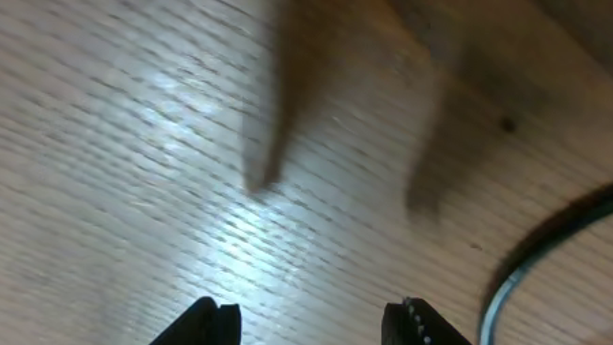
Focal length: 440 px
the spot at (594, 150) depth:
10 cm
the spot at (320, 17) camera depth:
9 cm
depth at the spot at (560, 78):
9 cm
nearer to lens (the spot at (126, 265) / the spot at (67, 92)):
The spot at (67, 92)
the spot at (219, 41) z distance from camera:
9 cm
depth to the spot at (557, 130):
10 cm
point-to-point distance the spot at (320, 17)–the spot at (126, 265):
9 cm
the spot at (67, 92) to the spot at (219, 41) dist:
4 cm
